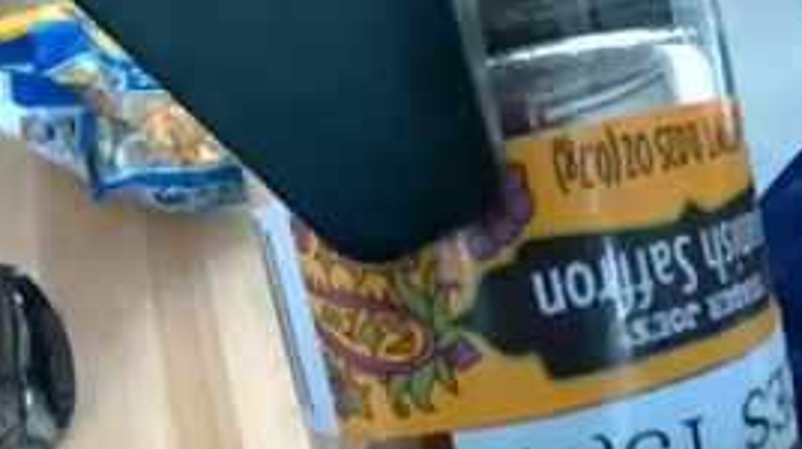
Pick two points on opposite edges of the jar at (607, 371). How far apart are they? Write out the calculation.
Actual size ≈ 3.5 cm
Edge pixels: (313, 432), (782, 335)
Apparent size = √((782 - 313)² + (432 - 335)²) = 479 px
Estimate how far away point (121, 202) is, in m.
0.418
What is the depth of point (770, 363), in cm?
7.1
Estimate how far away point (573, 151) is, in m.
0.062
